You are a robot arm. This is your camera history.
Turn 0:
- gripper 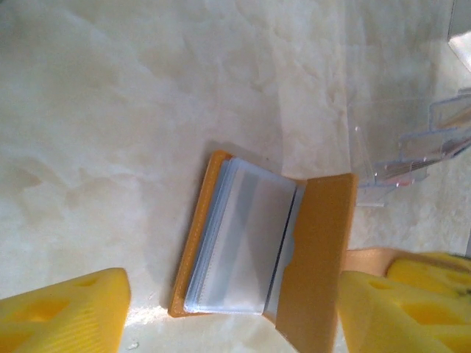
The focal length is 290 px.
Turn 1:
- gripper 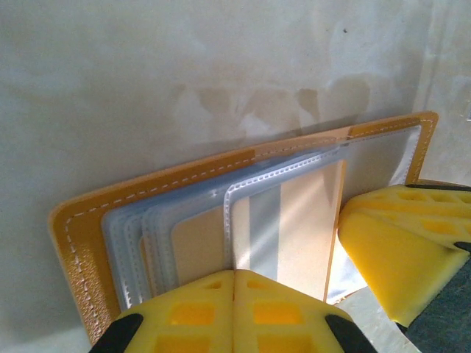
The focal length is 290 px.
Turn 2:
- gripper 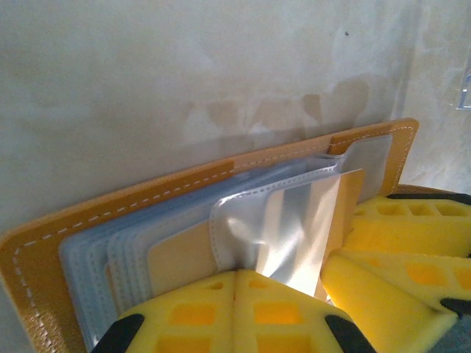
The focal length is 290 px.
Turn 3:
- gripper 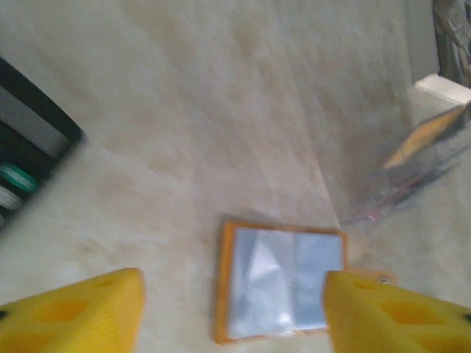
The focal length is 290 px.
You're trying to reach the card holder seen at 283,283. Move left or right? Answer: Right
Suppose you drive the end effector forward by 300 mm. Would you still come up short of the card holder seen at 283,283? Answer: No
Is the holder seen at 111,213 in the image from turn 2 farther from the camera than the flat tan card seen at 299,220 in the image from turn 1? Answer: No
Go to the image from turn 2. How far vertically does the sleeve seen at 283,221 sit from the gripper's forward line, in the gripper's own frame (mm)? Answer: Up: 20 mm
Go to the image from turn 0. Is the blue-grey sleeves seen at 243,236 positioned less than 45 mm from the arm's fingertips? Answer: No
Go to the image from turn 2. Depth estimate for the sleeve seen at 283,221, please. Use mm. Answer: 92 mm
